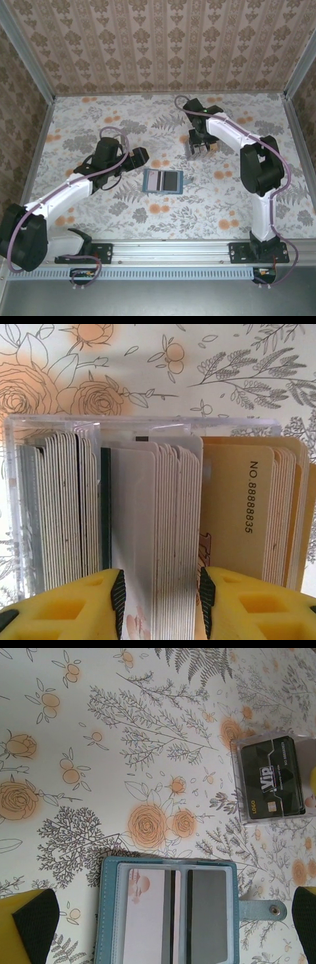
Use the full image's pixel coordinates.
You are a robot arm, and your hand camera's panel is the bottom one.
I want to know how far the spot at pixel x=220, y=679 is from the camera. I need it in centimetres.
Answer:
Approximately 32.6 cm
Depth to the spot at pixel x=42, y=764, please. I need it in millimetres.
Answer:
Approximately 191 mm
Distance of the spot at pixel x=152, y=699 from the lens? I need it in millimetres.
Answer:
Approximately 258 mm
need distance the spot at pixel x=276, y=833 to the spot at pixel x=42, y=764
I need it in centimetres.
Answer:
Approximately 29.8 cm
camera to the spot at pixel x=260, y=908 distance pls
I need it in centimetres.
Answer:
Approximately 27.0 cm
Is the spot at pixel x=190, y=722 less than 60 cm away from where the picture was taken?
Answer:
Yes
